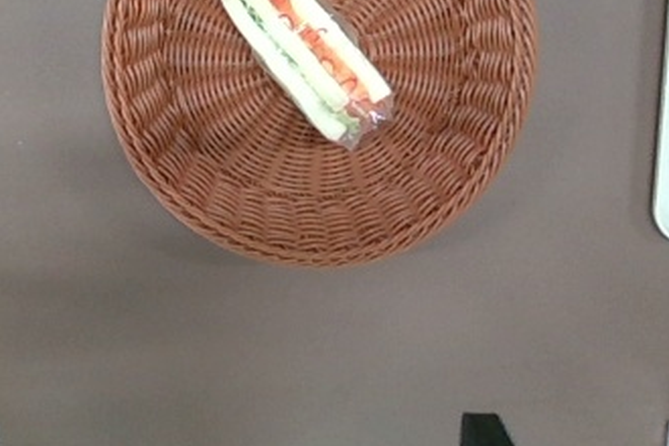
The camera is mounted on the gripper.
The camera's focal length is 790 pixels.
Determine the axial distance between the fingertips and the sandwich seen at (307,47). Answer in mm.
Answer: 339mm
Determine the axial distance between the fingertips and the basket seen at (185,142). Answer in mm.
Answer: 422mm
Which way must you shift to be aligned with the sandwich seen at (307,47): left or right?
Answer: right
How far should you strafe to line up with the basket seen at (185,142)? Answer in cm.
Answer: 6.5cm left
